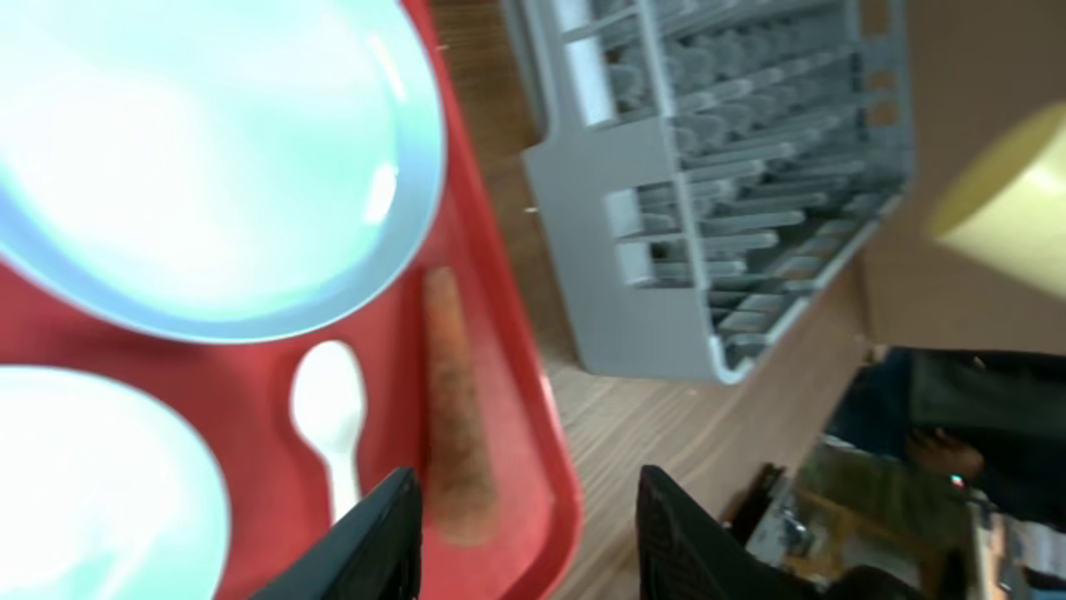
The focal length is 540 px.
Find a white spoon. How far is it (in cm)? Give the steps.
Location: (327, 407)
Edges: (297, 431), (360, 431)
Span in the image = 360 − 297 = 63 px
Actual span ≈ 2.8 cm
Depth = focal length × actual span / span in the image = 540 × 2.8 / 63 = 24.0 cm
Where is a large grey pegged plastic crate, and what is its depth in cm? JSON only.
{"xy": [720, 165], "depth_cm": 43.0}
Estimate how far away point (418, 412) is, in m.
0.288
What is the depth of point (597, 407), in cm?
39.4
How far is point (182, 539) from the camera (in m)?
0.198
